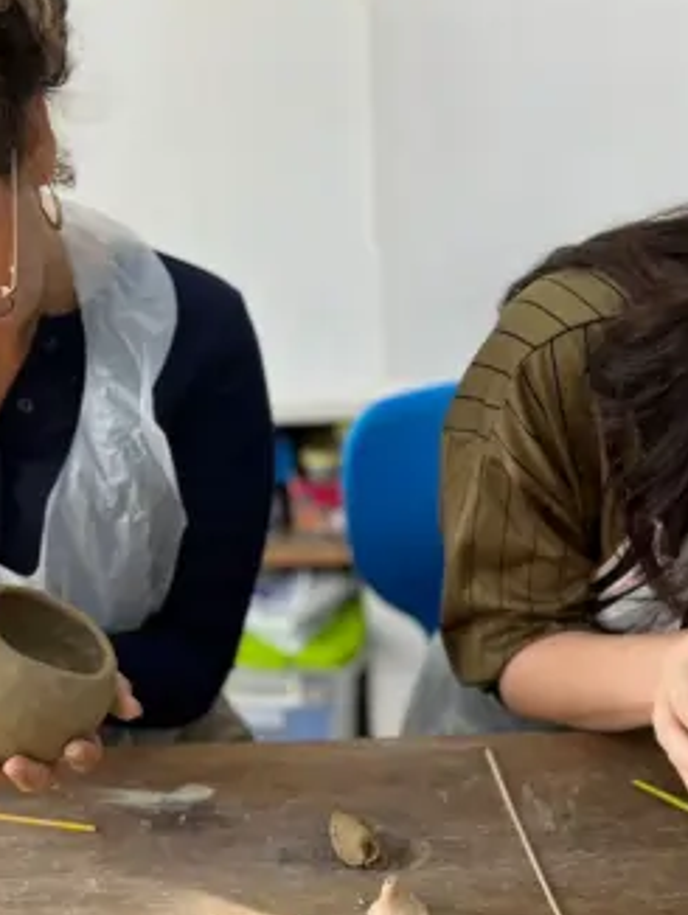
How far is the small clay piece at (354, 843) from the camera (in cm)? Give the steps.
Edge pixels: (354, 815), (354, 868)
Physical size ≈ 4.7 cm
Size in pixels = 868 - 815 = 53 px
Focal length ≈ 1380 px
Distance = focal length · physical size / size in pixels = 1380 · 4.7 / 53 = 122.4 cm
